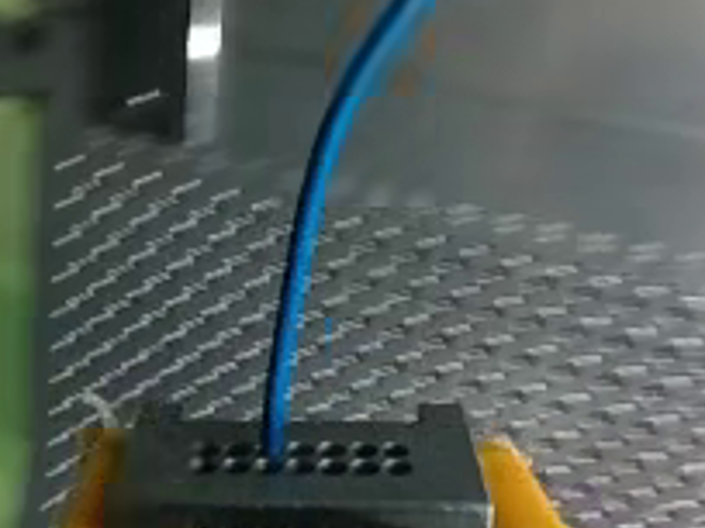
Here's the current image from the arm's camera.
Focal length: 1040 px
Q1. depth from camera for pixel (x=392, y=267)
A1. approx. 0.492m

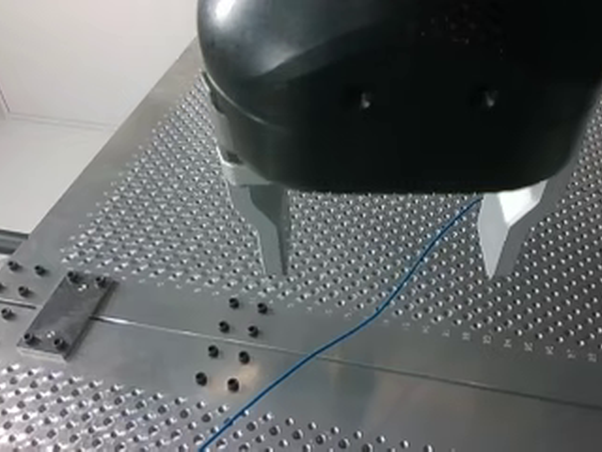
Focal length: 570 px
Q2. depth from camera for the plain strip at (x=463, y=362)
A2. approx. 0.529m

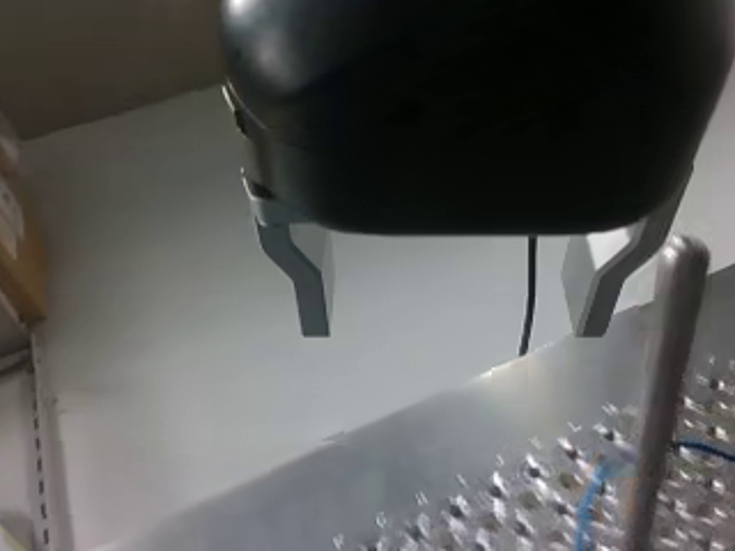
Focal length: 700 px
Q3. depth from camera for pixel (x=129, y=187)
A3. approx. 1.891m

